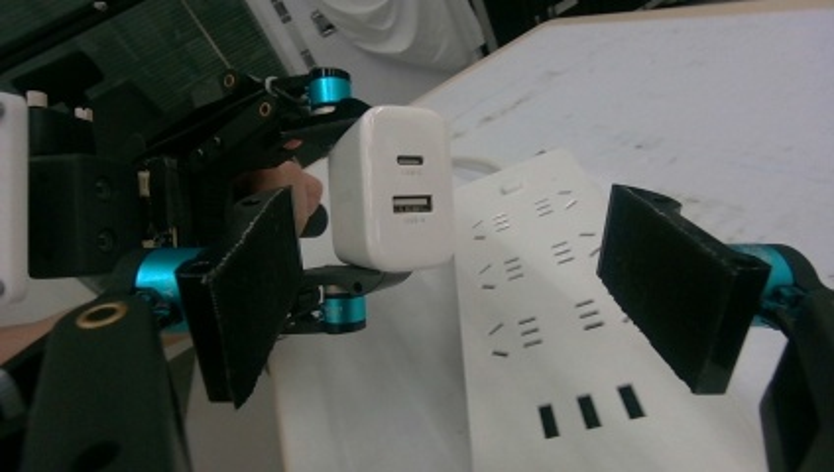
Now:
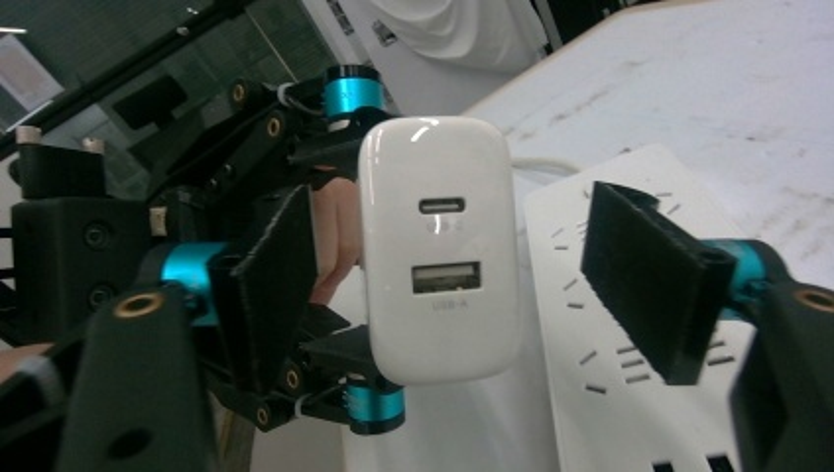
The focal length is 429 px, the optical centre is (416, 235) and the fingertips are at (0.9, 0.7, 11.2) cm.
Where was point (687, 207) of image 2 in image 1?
[581, 204]
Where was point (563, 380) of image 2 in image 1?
[474, 348]
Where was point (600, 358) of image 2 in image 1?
[505, 329]
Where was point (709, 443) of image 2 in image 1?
[580, 387]
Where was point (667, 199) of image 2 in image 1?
[567, 196]
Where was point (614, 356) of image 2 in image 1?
[516, 327]
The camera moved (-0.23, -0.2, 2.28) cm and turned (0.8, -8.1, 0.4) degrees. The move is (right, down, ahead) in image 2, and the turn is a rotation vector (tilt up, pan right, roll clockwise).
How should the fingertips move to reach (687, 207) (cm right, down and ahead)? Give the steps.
In image 1: (581, 204)
Lens distortion: small
With the camera's turn undone = (581, 204) rotated by (-0.8, 8.1, -0.4) degrees = (655, 207)
Shift in x = 655 - 687 = -32 px
Pixels from centre = 655 - 416 = 239 px
Depth = (focal length * move right - pixels from centre * move ahead) / shift = (429 * (-0.23) - 239 * 2.28) / (-32) = (-98.67 - 544.92) / (-32) = -643.59 / (-32) = 20.1 cm
Right of the camera = (x - centre x) * depth / focal length = (687 - 416) * 20.1 / 429 = 12.7 cm
Down from the camera = (y - centre y) * depth / focal length = (207 - 235) * 20.1 / 429 = -1.3 cm
Offset = (right, down, depth) - fingertips = (12.7, -1.3, 20.1) - (0.9, 0.7, 11.2) = (11.8, -2.0, 8.9) cm
Between the fingers? no
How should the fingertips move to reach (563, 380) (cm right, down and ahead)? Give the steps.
In image 1: (474, 348)
Lens distortion: small
With the camera's turn undone = (474, 348) rotated by (-0.8, 8.1, -0.4) degrees = (539, 357)
Shift in x = 539 - 563 = -24 px
Pixels from centre = 539 - 416 = 123 px
Depth = (focal length * move right - pixels from centre * move ahead) / shift = (429 * (-0.23) - 123 * 2.28) / (-24) = (-98.67 - 280.44) / (-24) = -379.11 / (-24) = 15.8 cm
Right of the camera = (x - centre x) * depth / focal length = (563 - 416) * 15.8 / 429 = 5.4 cm
Down from the camera = (y - centre y) * depth / focal length = (380 - 235) * 15.8 / 429 = 5.3 cm
Offset = (right, down, depth) - fingertips = (5.4, 5.3, 15.8) - (0.9, 0.7, 11.2) = (4.5, 4.6, 4.6) cm
Between the fingers? no
